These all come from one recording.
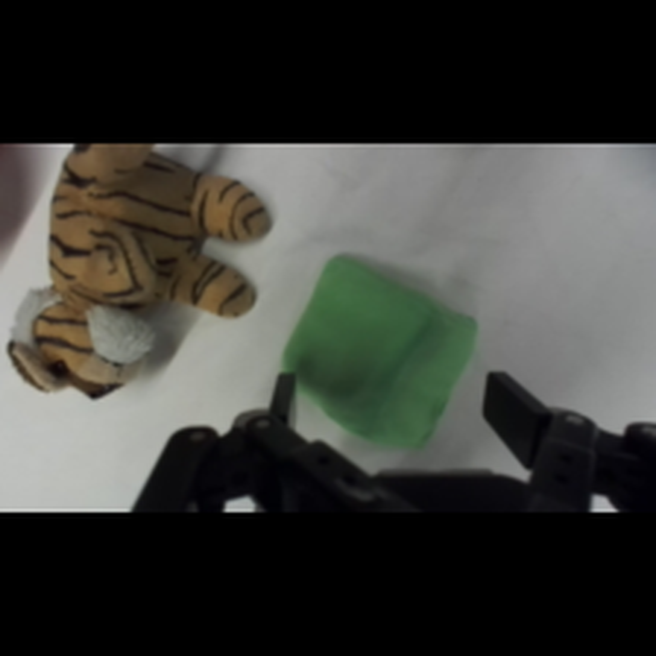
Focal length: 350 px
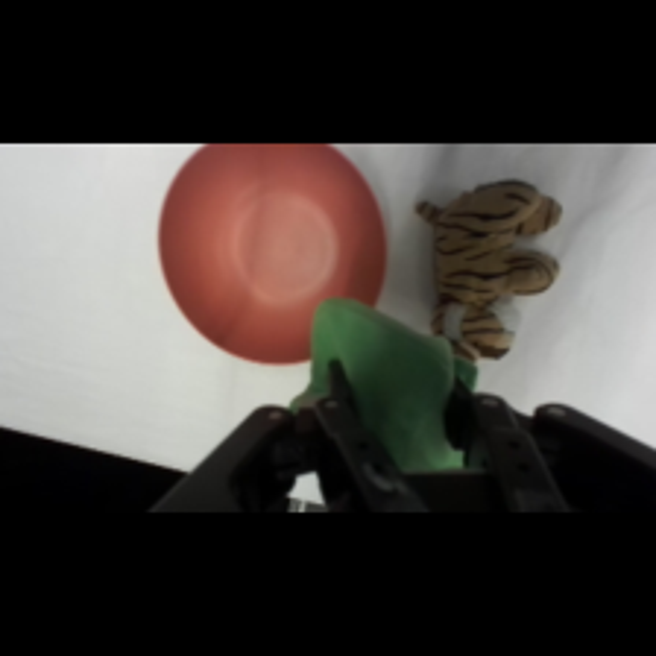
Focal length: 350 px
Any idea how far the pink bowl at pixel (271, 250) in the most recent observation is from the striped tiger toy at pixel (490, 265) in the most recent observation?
183 millimeters
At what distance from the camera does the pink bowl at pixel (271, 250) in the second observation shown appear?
320 millimeters
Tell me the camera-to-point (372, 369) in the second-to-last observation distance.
189 millimeters
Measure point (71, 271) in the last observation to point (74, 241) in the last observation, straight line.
30 millimeters
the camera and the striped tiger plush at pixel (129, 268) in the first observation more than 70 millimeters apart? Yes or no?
yes
